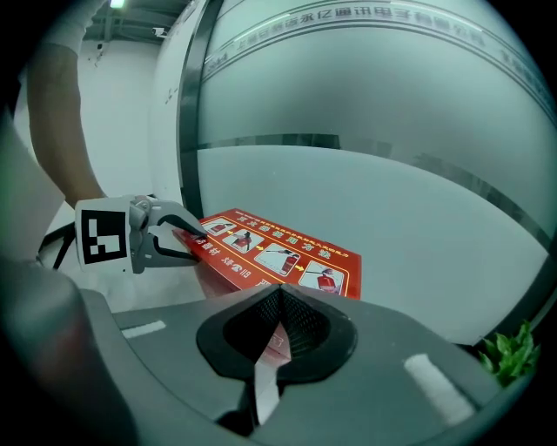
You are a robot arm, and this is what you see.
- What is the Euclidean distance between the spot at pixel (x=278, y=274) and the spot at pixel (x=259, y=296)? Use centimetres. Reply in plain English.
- The spot at pixel (x=278, y=274) and the spot at pixel (x=259, y=296) are 8.8 cm apart.
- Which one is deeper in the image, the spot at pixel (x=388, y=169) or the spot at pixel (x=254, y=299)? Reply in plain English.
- Of the spot at pixel (x=254, y=299) and the spot at pixel (x=388, y=169), the camera is farther from the spot at pixel (x=388, y=169).
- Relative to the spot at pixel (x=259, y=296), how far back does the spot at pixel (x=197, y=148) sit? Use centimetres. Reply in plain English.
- Subtracting the depth of the spot at pixel (x=259, y=296) from that of the spot at pixel (x=197, y=148) gives 59.5 cm.
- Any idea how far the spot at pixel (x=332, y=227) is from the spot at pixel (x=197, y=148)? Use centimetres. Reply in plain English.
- The actual distance between the spot at pixel (x=332, y=227) and the spot at pixel (x=197, y=148) is close to 87.4 cm.
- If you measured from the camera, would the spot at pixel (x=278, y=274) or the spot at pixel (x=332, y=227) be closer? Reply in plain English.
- The spot at pixel (x=278, y=274) and the spot at pixel (x=332, y=227) differ in depth, and the closer of them is the spot at pixel (x=278, y=274).
